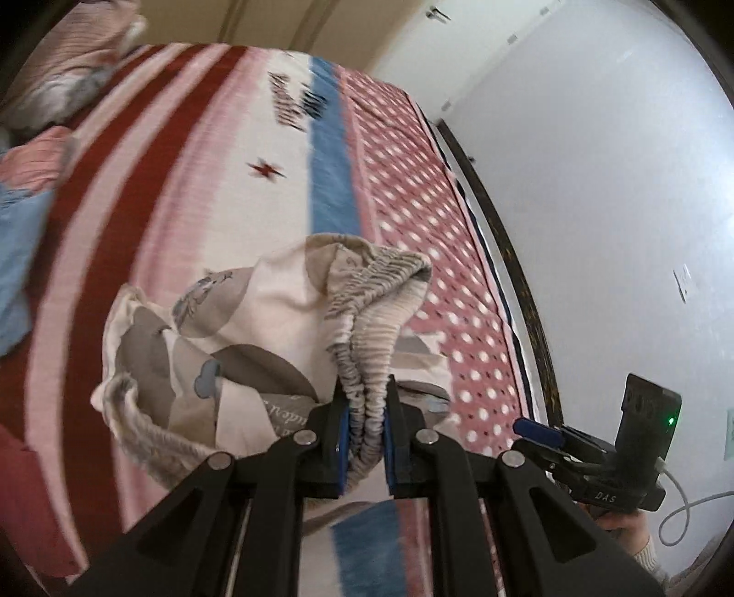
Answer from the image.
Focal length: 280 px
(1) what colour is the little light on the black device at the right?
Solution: the little light is green.
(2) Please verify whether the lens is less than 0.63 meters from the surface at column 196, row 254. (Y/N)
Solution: Y
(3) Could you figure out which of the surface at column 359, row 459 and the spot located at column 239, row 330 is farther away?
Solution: the spot located at column 239, row 330
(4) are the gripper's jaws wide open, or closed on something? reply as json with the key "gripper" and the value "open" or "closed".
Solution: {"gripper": "closed"}
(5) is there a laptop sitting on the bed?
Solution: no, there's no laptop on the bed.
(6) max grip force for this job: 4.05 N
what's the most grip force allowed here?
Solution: the max grip force is 4.05 N.
